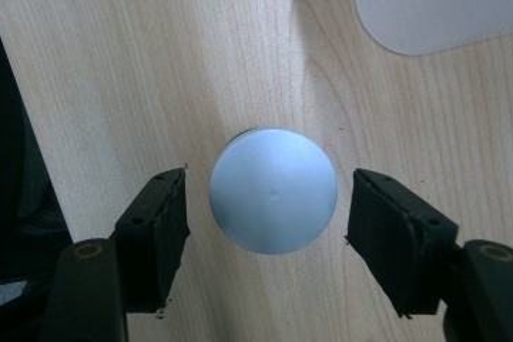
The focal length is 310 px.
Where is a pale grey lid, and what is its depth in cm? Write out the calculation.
Location: (274, 175)
Opposite edges: (210, 191), (337, 191)
Size in the image = 337 - 210 = 127 px
Physical size ~ 3.9 cm
Depth = focal length * physical size / size in the image = 310 * 3.9 / 127 = 9.5 cm
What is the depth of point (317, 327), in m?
0.161
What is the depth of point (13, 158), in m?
0.224
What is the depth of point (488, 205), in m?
0.153
